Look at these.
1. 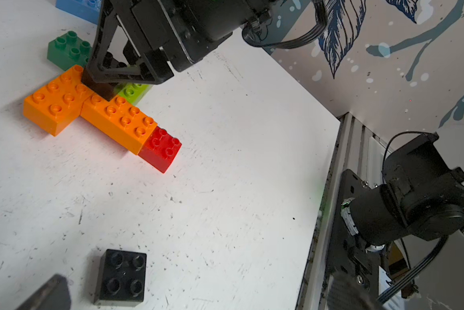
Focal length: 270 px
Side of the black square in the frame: left.
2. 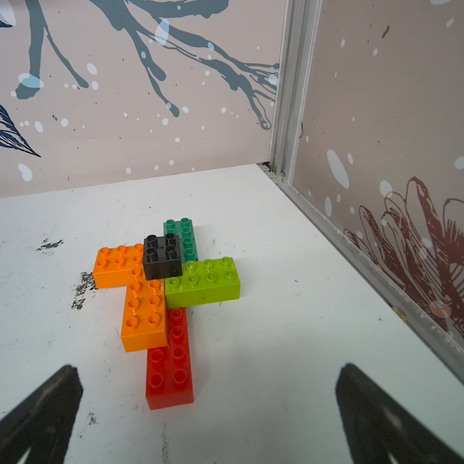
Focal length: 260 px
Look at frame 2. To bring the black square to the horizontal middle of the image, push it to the right.
